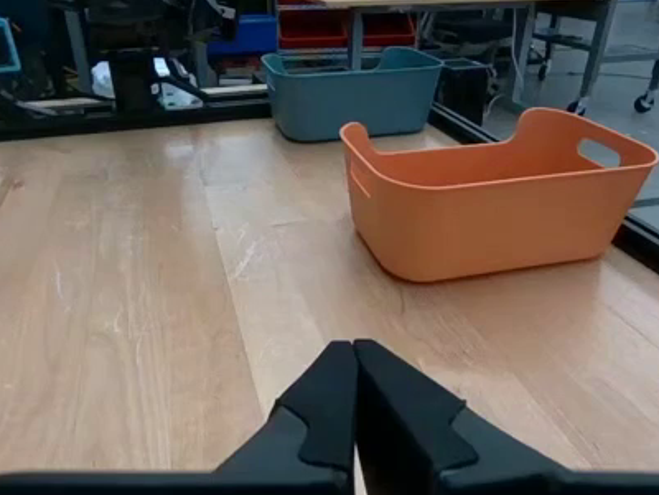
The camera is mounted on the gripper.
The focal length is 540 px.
Need depth of pixel (231,235) from the camera. Answer: 43.5 cm
Estimate the real-world distance between pixel (165,200) and pixel (68,212). Answer: 8.6 cm
Checking: how far is pixel (165,200) from my camera right now? Answer: 49.1 cm
Which has the larger distance to the camera, pixel (68,212) or pixel (518,391)? Answer: Pixel (68,212)
